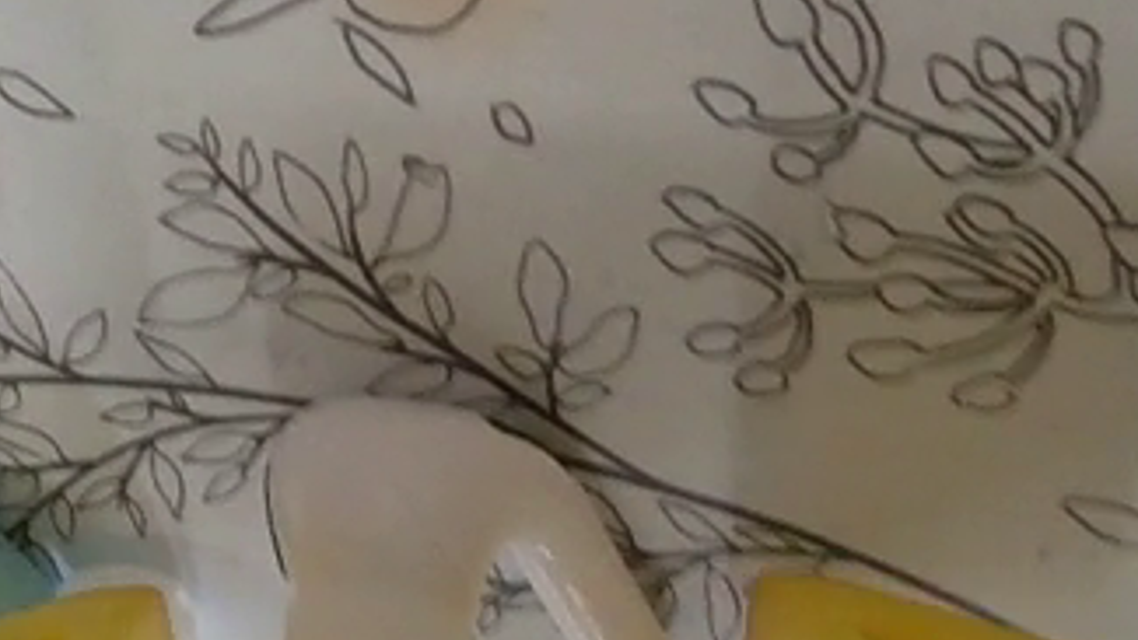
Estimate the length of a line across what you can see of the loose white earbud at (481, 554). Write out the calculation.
Real span ≈ 2.3 cm
Edges: (289, 590), (606, 531)
Apparent span = √((606 - 289)² + (590 - 531)²) = 322 px
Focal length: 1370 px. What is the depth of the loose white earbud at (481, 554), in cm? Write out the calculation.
Depth = focal length × real span / apparent span = 1370 × 2.3 / 322 = 9.8 cm
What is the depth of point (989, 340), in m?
0.09
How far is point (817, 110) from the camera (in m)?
0.08
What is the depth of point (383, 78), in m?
0.09
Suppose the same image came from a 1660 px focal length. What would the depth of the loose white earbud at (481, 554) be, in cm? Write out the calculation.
Depth = focal length × real span / apparent span = 1660 × 2.3 / 322 = 11.9 cm
